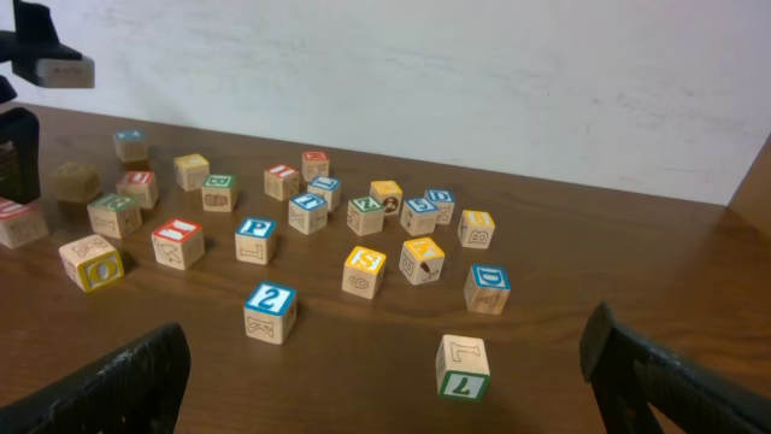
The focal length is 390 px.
Q1. Teleop check — nudging the hand 7 cm forward, would it still be short of the block seen at (x=271, y=303)?
A1. Yes

Q2. Do we move right or left to line up with the block seen at (x=271, y=303)?
A2. left

